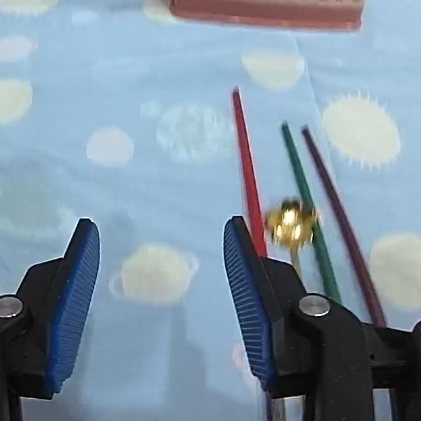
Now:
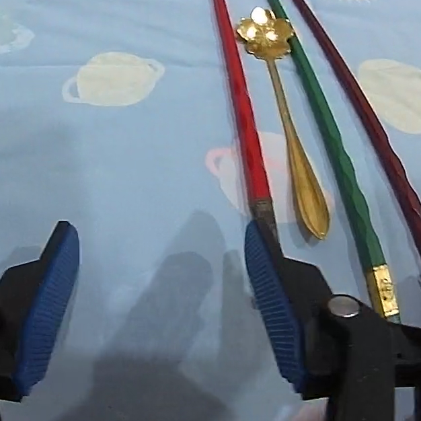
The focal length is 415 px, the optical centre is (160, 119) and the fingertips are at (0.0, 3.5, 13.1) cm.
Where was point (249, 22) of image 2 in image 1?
[278, 219]
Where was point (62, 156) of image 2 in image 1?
[112, 343]
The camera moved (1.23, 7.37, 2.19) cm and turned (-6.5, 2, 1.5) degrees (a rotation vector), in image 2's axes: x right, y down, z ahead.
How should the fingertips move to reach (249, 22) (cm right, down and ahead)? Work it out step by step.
In image 1: (278, 219)
Lens distortion: small
With the camera's turn undone = (278, 219) rotated by (6.5, -2, -1.5) degrees = (262, 167)
Parallax in y = 167 - 22 = 145 px
Pixels from centre = 167 - 119 = 48 px
Depth = (focal length * move down - pixels from centre * move ahead) / parallax = (415 * 7.37 - 48 * 2.19) / 145 = (3058.55 - 105.12) / 145 = 2953.43 / 145 = 20.4 cm
Right of the camera ~ 4.6 cm
Down from the camera ~ -5.0 cm
Offset = (right, down, depth) - fingertips = (4.6, -5.0, 20.4) - (0.0, 3.5, 13.1) = (4.6, -8.5, 7.3) cm
Between the fingers? no
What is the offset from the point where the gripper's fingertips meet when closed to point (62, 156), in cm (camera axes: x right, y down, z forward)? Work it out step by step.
In image 1: (112, 343)
Lens distortion: too large to triangulate
Depth ~ 16.0 cm
Right of the camera = (x - centre x) * depth / focal length = (62 - 160) * 16.0 / 415 = -3.8 cm
Down from the camera = (y - centre y) * depth / focal length = (156 - 119) * 16.0 / 415 = 1.4 cm
Offset = (right, down, depth) - fingertips = (-3.8, 1.4, 16.0) - (0.0, 3.5, 13.1) = (-3.8, -2.1, 2.9) cm
Between the fingers? no
